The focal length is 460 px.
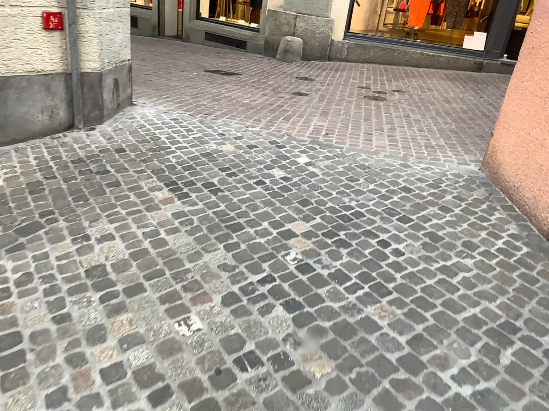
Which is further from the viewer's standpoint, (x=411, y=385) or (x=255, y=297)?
(x=255, y=297)

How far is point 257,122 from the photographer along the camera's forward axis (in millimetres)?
4207

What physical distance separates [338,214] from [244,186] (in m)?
0.65

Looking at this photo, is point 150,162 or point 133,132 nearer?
point 150,162

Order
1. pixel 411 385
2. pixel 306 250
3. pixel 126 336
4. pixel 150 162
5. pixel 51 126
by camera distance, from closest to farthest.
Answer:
1. pixel 411 385
2. pixel 126 336
3. pixel 306 250
4. pixel 150 162
5. pixel 51 126

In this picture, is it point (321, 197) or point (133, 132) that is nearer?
point (321, 197)

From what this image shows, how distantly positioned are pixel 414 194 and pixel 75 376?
2.25 metres

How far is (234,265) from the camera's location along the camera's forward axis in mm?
2246

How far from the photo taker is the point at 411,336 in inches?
73.5

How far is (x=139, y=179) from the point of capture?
3.03m

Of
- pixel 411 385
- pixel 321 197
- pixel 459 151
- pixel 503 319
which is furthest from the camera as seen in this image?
pixel 459 151

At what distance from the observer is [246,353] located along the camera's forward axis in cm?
177

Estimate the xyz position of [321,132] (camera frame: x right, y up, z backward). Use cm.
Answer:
(46, 65, -405)

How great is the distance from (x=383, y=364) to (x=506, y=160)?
1.95m

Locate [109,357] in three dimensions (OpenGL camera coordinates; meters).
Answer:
(-0.61, -0.58, -1.73)

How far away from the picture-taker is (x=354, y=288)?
2.12m

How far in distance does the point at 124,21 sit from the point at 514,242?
11.3 ft

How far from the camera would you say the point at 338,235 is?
2520 millimetres

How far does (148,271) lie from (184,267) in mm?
172

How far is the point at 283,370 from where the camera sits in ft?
5.59

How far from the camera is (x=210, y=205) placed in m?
2.74

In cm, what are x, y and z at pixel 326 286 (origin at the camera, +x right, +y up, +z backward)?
(26, -38, -212)

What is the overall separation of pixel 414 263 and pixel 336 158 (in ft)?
4.41
